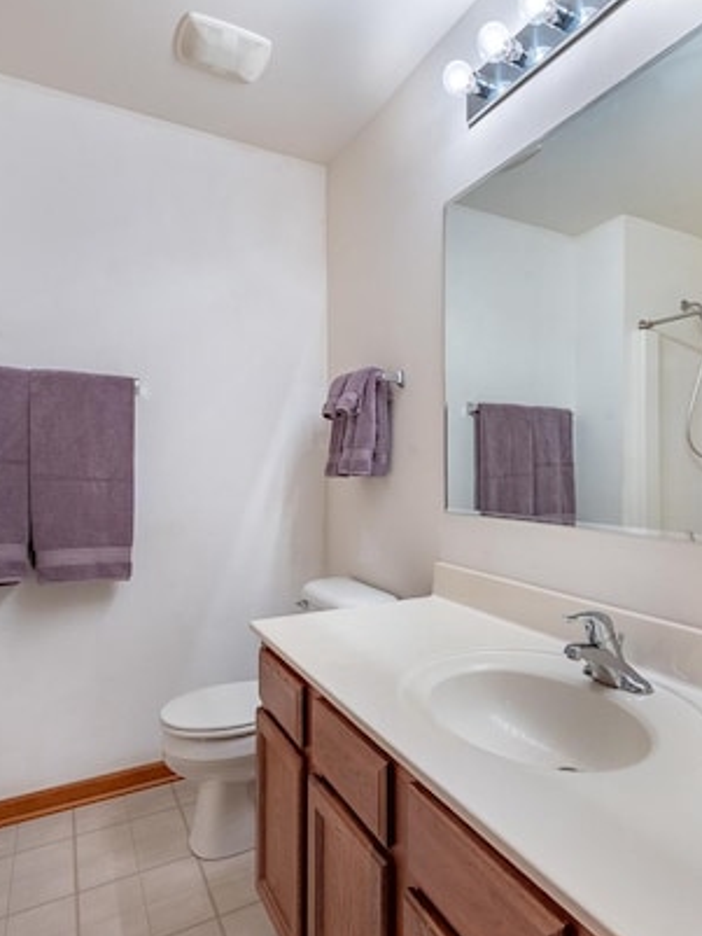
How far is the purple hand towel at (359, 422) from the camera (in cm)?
189.8
